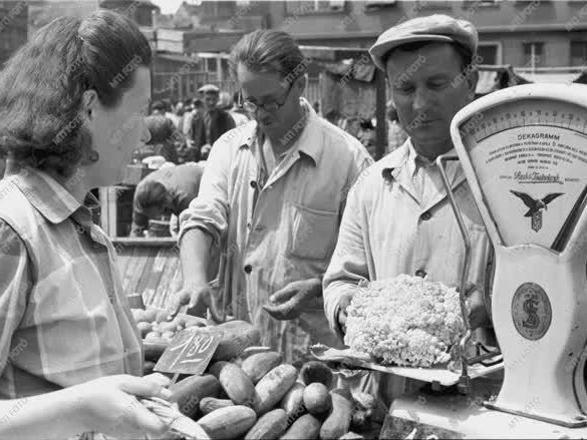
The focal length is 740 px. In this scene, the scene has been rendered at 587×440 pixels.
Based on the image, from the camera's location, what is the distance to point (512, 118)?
1621mm

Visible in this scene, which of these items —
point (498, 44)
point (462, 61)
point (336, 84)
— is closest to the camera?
point (462, 61)

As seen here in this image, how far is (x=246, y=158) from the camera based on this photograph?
10.9 feet

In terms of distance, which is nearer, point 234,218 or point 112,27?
point 112,27

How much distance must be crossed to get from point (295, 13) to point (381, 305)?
26046 millimetres

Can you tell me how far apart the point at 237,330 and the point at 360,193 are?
23.3 inches

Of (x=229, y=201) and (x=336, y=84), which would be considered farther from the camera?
(x=336, y=84)

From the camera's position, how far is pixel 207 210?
3260mm

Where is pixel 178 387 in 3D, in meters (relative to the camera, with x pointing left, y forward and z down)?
(0.31, 1.98, 0.45)

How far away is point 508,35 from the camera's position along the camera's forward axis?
26763 mm

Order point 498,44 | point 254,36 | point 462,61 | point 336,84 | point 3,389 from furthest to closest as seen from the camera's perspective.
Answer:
point 498,44, point 336,84, point 254,36, point 462,61, point 3,389

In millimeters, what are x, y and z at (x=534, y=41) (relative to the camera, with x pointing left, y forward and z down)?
(-8598, 26731, -6378)

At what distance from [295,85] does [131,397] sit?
2.05 m

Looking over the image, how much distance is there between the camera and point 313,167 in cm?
324

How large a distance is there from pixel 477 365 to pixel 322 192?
5.23 feet

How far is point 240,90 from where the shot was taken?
10.6 ft

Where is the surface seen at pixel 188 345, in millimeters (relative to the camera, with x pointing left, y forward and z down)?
(299, 2107, 356)

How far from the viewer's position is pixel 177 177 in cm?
561

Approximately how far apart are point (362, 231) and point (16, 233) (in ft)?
3.97

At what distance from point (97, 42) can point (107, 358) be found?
68 cm

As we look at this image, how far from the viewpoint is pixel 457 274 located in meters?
2.17

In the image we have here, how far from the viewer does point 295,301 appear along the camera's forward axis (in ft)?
9.61

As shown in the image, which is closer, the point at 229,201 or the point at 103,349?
the point at 103,349
